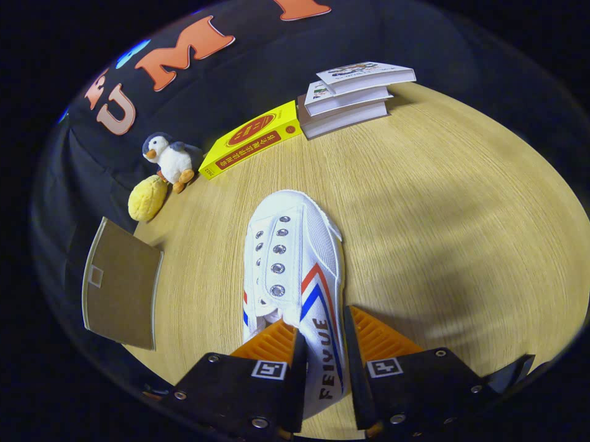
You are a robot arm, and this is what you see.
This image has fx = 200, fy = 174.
In camera coordinates, the spot at x=256, y=357 has a depth of 0.079 meters.
From the viewpoint of this photo, the spot at x=488, y=202 is 0.126 meters away.
Measured from the camera, the spot at x=483, y=210 is 0.126 meters away.
From where the picture was taken, the spot at x=202, y=201 is about 0.406 meters away.
Relative to the camera, the spot at x=389, y=307 sits at a depth of 0.131 meters.
From the camera, the spot at x=338, y=289 is more distant than the spot at x=314, y=350 by 0.038 meters.
The direct distance between the spot at x=256, y=357 and the spot at x=202, y=201 works out to 0.395 meters.
